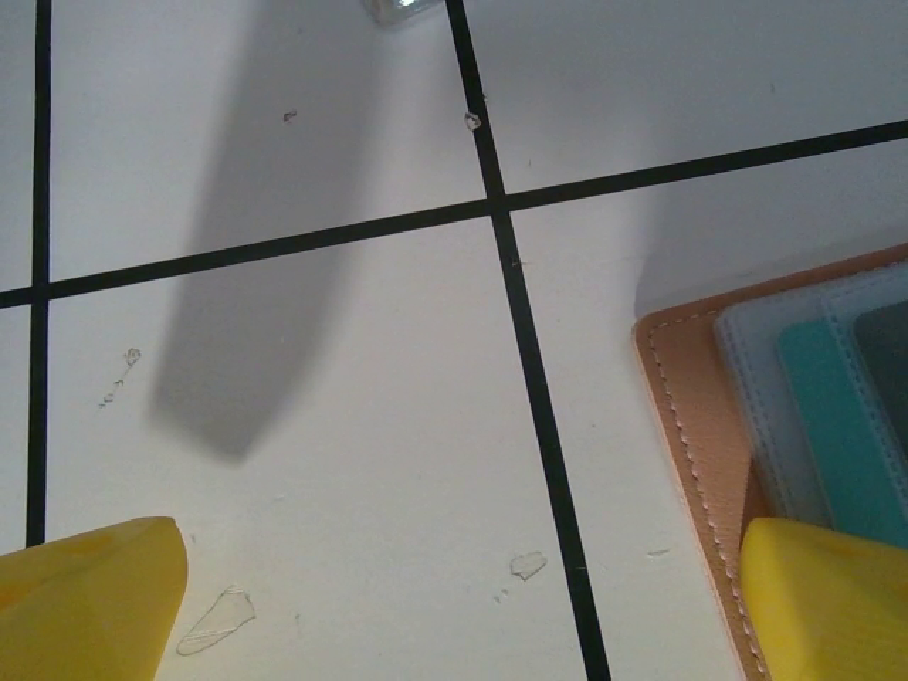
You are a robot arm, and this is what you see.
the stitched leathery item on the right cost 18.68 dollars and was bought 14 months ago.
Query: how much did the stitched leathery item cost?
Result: 18.68 dollars
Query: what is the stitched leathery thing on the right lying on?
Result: it's lying on a white surface with dark grid lines.
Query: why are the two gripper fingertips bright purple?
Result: they aren't purple, the gripper fingertips are yellow.
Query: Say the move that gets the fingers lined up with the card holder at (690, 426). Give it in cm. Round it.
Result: Right 4 centimeters / up 1 centimeter.
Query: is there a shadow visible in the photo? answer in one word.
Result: yes
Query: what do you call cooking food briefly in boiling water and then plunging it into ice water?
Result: blanching
